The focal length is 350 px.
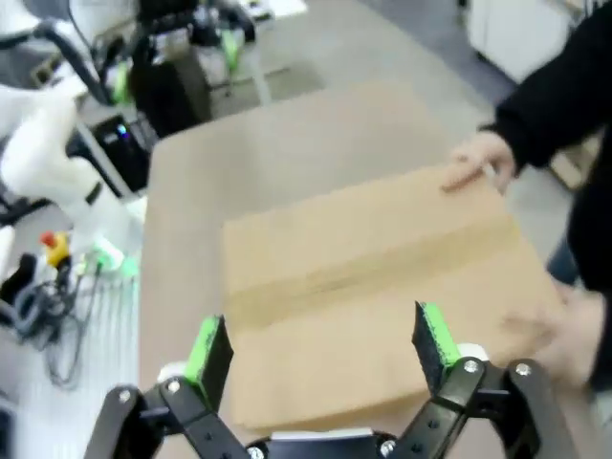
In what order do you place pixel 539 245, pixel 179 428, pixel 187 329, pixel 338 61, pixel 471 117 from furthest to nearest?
pixel 338 61 > pixel 471 117 > pixel 539 245 > pixel 187 329 > pixel 179 428

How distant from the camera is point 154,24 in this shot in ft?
0.85

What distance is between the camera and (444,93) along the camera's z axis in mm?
2053

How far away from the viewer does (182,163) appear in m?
0.69

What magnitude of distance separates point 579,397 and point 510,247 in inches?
8.88

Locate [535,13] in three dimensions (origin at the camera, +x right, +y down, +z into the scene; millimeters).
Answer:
(1383, -1343, 1465)

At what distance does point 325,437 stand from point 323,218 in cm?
33.5

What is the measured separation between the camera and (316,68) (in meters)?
2.44

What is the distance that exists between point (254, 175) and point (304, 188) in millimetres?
104

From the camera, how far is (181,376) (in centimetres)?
10.3

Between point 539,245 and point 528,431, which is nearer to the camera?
point 528,431

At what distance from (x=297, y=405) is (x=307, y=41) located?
3121mm

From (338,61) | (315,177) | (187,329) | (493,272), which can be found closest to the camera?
(493,272)

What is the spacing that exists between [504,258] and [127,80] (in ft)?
1.30

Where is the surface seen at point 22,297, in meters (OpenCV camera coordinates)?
(-0.698, 0.152, 0.646)

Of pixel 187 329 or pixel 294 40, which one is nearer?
pixel 187 329

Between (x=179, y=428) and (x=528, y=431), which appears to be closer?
(x=528, y=431)

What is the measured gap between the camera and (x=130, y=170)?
6.428 feet

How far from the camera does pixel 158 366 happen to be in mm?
429

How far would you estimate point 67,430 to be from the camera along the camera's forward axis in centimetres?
49.7

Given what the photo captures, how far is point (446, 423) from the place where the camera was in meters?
0.07

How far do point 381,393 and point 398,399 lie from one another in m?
0.02

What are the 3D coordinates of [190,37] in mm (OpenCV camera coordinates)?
(-103, -178, 266)
